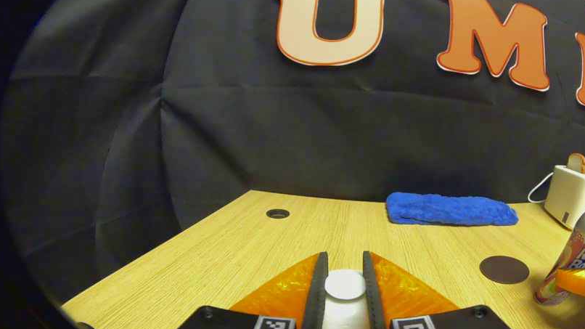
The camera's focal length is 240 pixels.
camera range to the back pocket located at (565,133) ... Not found
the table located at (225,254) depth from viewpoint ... 37.8 cm
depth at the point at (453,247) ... 34.7 cm
